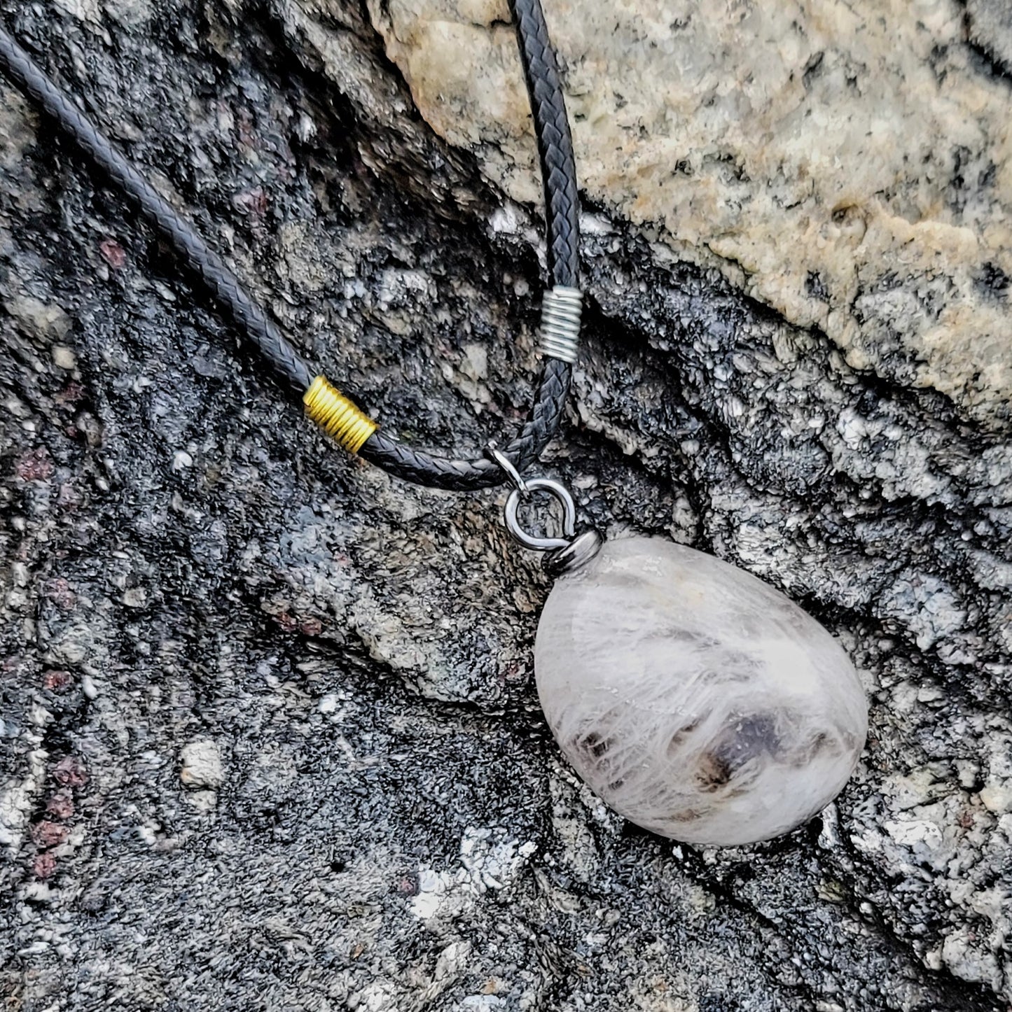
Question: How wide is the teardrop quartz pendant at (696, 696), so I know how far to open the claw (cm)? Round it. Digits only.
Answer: 2

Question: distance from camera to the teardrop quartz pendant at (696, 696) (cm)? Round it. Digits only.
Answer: 8

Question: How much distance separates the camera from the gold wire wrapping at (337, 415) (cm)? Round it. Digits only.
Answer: 8

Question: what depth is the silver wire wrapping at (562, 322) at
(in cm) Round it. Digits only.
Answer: 8

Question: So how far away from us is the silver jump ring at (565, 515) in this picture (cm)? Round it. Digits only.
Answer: 9

